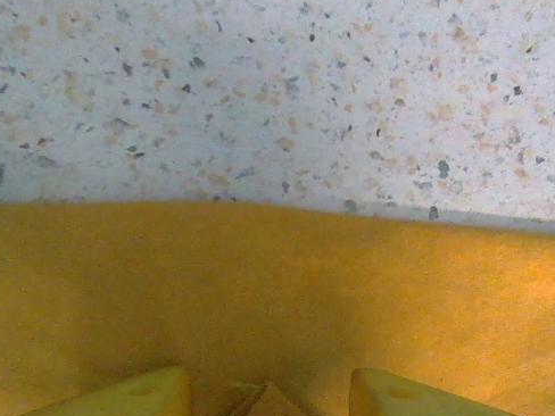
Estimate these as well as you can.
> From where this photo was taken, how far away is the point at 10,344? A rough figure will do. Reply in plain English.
That's 9 cm.
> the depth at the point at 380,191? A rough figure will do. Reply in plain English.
I'd say 11 cm.
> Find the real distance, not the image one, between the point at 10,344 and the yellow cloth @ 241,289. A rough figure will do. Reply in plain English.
~5 cm
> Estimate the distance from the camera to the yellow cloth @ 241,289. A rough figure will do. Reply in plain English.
I'd say 10 cm.
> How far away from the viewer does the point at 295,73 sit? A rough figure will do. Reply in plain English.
11 cm from the camera.
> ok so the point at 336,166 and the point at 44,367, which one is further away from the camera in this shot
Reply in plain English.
The point at 336,166 is the farther one.
